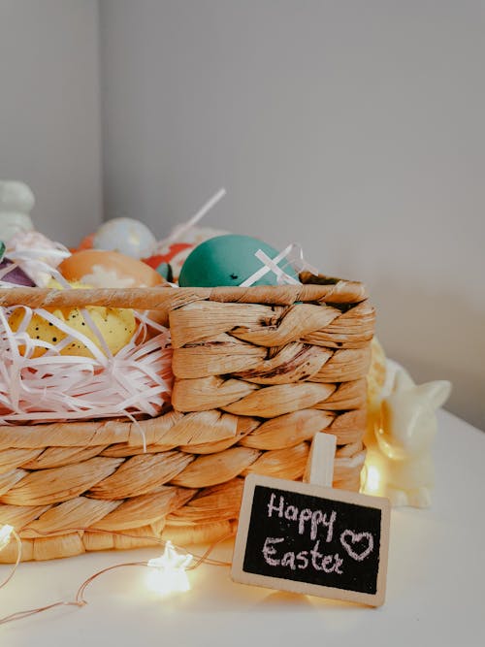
Please tell me the depth of the surface at (48, 474) as seen from the camera. Measure in inches. Roughly is fine. Return JSON. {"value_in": 16}
Estimate the distance from the camera to the white ribbon on egg near (276, 270). Measure in inches. Roughly is fine. Return JSON. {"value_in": 18}
How far does the surface at (357, 176) lie from the point of view of this shot, in inches? Roughly is fine. Return JSON. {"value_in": 27}
Find the distance between the white bunny figurine near (404, 441) and the white ribbon on egg near (276, 270). Measure in inches. Roughly is fine. Return JSON. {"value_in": 4}
Report the point-to-point distance between the surface at (48, 474) and the easter egg near (76, 321). Measure in inches. Roughly is fine. Return JSON. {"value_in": 3}
Report the depth value at the easter egg near (76, 321). Measure in inches. Roughly is fine. Return JSON. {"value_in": 17}
